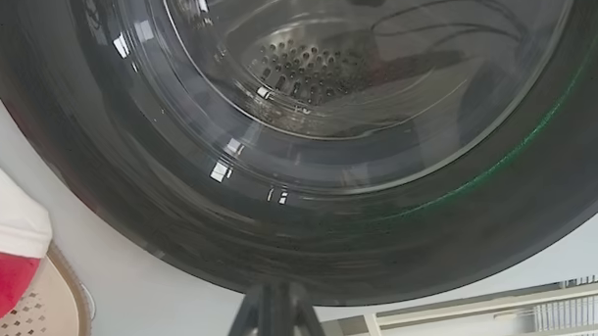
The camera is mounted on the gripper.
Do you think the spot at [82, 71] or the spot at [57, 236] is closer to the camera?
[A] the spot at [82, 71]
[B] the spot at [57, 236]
A
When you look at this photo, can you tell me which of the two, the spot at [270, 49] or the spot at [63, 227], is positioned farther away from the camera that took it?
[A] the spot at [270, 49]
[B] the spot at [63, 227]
B
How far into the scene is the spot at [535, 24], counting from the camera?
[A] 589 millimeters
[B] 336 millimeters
B
